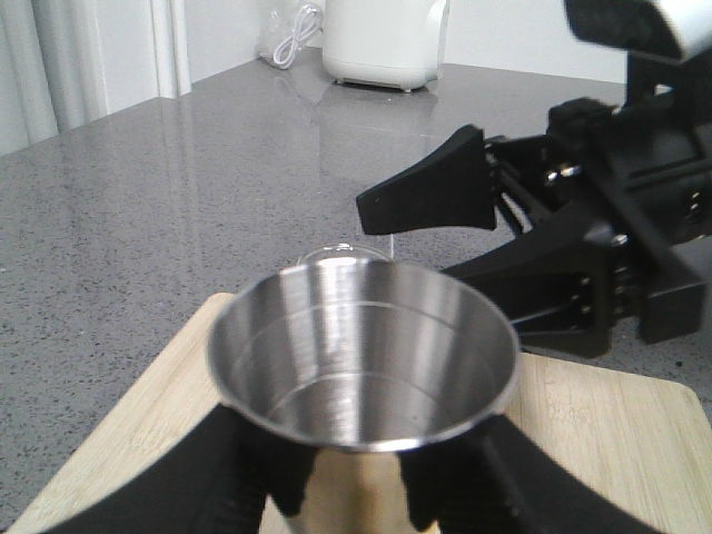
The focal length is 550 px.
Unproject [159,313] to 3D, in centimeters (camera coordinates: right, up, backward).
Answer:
(-12.5, -4.3, -34.9)

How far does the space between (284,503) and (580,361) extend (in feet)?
0.960

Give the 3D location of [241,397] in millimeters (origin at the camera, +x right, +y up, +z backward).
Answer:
(-19, -26, -93)

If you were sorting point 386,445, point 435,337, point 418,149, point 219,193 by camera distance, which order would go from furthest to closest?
point 418,149 → point 219,193 → point 435,337 → point 386,445

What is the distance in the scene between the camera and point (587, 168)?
8.39 inches

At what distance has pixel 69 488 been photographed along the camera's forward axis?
0.699ft

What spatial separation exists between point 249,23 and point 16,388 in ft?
3.009

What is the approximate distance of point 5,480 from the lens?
23.6cm

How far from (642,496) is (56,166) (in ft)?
1.813

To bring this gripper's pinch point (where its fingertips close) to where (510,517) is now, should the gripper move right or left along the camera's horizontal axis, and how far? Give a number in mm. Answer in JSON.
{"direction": "right", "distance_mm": 19}

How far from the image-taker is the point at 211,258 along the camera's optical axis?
415 mm

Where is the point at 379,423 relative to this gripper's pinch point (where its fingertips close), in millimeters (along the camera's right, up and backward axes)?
(5, -3, 5)

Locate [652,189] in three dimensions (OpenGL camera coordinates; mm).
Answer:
(113, 21, -212)

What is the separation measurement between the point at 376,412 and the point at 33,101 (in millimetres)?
627

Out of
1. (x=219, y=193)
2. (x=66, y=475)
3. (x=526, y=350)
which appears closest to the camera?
(x=66, y=475)

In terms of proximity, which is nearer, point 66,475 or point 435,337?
point 435,337

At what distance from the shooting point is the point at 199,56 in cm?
91.3

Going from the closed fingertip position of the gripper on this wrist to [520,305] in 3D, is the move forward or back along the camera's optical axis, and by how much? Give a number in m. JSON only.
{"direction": "forward", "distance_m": 0.084}

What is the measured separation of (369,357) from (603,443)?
0.644ft

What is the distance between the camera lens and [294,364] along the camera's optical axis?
109 millimetres

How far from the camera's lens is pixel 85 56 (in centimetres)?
65.9

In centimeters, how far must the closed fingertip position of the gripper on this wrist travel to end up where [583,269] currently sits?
10.3

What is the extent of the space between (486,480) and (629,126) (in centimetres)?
18.4

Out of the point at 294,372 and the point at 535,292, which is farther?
the point at 535,292

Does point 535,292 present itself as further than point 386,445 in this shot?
Yes

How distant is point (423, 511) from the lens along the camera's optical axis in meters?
0.084

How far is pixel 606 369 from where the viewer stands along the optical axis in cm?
30.5
